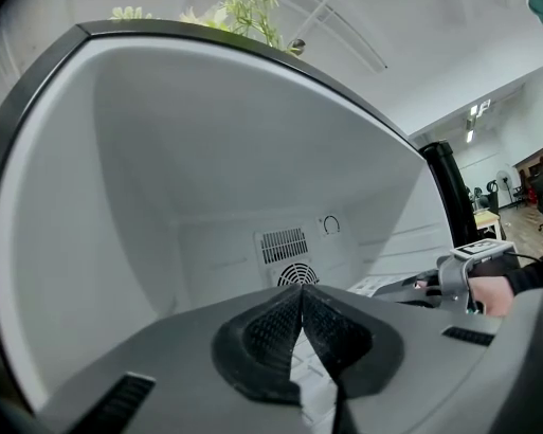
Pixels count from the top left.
Query: Give me the range from the camera to the spot at (440, 144). Measure in cm. Leave out the unit.
Result: 16.2
Query: Any round vent in view?
Result: Yep.
